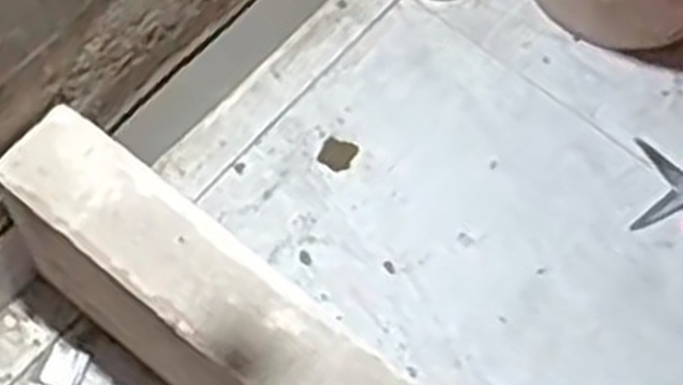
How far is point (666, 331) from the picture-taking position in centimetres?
95.3

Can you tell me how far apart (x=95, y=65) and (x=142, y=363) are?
25.8cm

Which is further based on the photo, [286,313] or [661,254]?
[661,254]

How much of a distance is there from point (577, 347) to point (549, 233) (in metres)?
0.103

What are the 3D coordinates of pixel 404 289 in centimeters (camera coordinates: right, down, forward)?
(5.4, 8.3, 94.2)

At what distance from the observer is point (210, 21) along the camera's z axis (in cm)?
89.0

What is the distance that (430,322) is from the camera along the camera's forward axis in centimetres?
93.3

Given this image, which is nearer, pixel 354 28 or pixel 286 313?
pixel 286 313

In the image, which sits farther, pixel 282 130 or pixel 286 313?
pixel 282 130

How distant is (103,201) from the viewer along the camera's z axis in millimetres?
736

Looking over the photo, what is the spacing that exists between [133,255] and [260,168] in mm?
274

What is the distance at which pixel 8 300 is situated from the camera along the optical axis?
907 millimetres

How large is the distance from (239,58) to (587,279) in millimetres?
396

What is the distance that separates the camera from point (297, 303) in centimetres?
71.4

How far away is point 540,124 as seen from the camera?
1.028 meters

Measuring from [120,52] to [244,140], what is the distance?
21.0 cm

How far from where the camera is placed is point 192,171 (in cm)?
97.2

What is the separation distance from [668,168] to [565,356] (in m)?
0.207

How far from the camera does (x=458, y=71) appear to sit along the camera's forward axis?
1047mm

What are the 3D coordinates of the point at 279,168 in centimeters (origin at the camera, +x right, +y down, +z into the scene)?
(-5.5, -2.1, 97.7)

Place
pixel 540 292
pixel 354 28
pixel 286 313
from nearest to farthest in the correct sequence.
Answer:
1. pixel 286 313
2. pixel 540 292
3. pixel 354 28

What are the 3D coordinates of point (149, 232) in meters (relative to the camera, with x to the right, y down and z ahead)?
(-0.128, 0.026, 0.727)

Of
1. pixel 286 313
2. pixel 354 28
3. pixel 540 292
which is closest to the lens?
pixel 286 313
